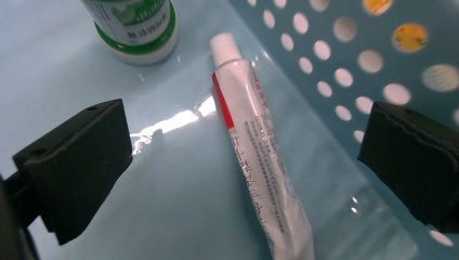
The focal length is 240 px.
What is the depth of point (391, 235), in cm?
12.9
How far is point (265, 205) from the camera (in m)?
0.108
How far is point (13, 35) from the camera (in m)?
0.126
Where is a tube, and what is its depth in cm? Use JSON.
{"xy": [260, 157], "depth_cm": 10.9}
